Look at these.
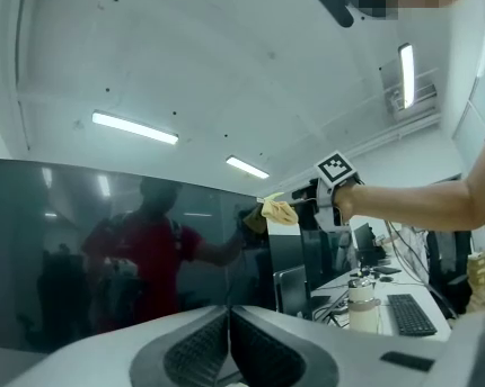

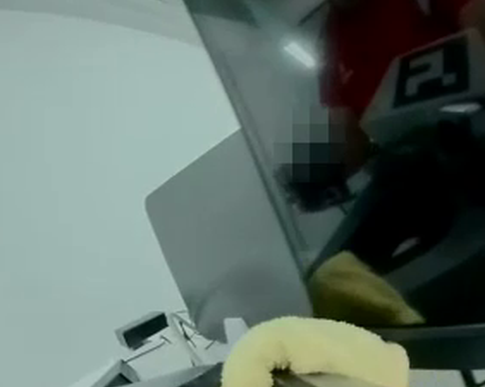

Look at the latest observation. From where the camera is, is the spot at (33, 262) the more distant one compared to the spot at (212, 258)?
Yes.
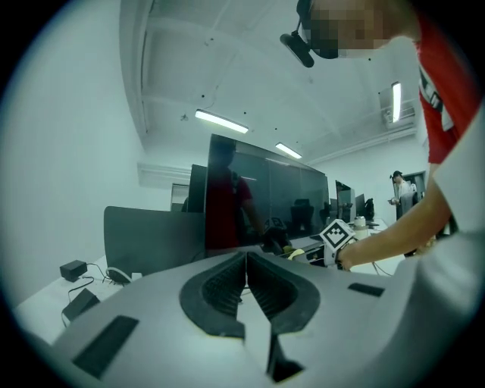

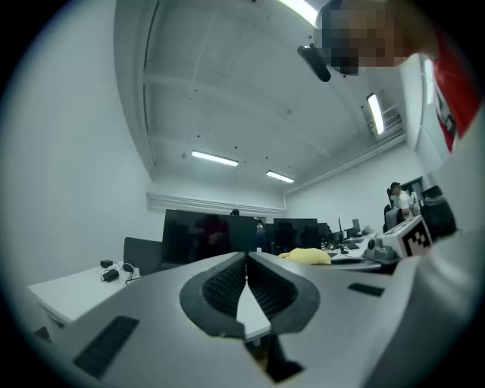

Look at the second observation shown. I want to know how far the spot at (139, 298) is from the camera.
105 cm.
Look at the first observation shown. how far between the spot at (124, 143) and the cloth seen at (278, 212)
340 cm.
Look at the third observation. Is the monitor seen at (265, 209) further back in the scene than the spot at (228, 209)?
Yes.
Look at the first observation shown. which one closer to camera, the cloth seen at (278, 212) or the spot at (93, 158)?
The cloth seen at (278, 212).
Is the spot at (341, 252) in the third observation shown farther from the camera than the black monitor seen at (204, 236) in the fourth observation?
No.
